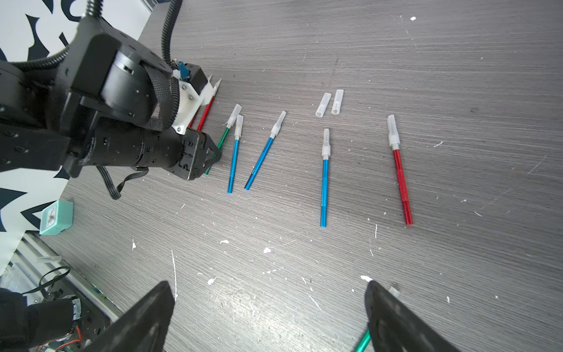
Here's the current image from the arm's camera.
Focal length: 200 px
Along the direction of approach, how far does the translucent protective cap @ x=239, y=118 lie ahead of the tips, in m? 0.33 meters
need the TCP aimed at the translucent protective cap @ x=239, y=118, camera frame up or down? up
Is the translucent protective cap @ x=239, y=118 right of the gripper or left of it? left
